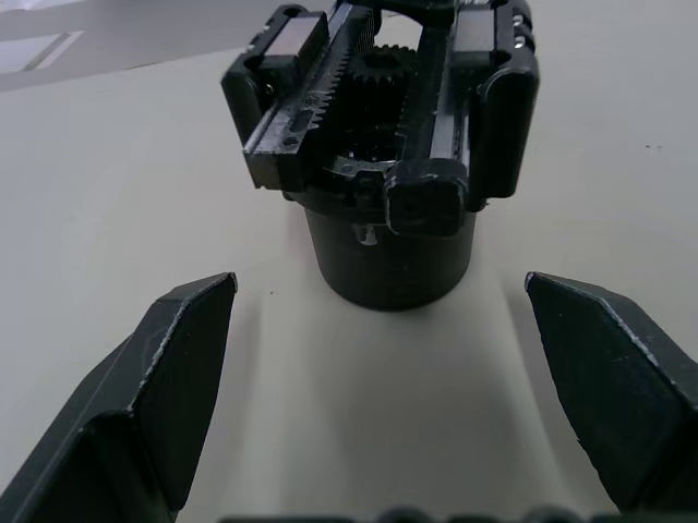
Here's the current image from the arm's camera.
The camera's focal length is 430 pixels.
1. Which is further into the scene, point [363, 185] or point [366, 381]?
Point [366, 381].
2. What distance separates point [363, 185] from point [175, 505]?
~6.0 cm.
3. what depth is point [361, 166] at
~7.3 cm.
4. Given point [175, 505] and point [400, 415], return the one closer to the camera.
Point [175, 505].
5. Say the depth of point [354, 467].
~9.1 cm.
